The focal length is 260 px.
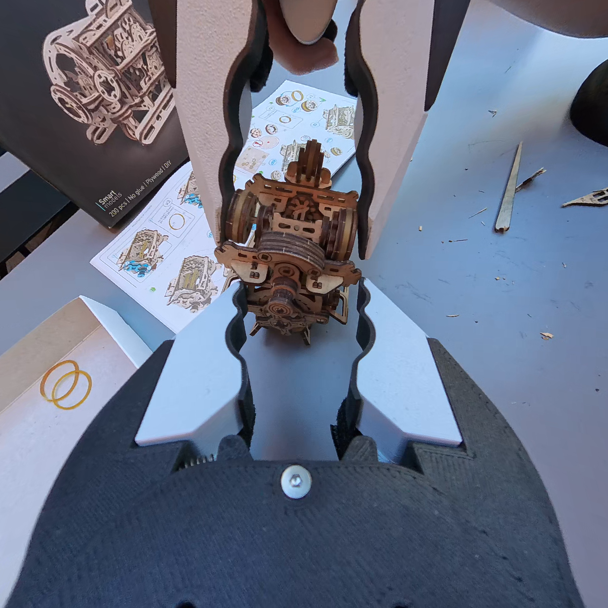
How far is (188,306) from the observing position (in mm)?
205

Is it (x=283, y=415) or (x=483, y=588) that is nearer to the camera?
(x=483, y=588)

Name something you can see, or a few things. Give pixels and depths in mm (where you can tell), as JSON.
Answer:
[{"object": "instruction sheet", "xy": [158, 263], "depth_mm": 225}, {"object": "model", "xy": [289, 230]}, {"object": "table", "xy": [493, 362], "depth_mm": 164}, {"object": "dark kit box", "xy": [98, 115], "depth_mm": 202}]

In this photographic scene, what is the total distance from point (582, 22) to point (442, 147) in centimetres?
11.0

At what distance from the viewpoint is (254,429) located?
6.47 inches

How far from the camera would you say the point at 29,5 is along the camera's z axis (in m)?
0.160

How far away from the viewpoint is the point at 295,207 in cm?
15.7

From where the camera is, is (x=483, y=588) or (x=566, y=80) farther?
(x=566, y=80)

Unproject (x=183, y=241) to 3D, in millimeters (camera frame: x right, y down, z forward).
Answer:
(-109, -56, 230)

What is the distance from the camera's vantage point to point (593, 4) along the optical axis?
17.8cm

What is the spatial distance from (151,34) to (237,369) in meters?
0.291

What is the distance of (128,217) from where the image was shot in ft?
0.827

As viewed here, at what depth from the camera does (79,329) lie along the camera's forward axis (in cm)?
19.5

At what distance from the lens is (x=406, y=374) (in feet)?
0.254

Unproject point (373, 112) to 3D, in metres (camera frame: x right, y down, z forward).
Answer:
(0.027, -0.074, 0.099)

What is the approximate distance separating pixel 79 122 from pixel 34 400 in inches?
8.31

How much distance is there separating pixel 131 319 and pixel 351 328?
17.5 cm

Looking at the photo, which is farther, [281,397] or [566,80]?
[566,80]
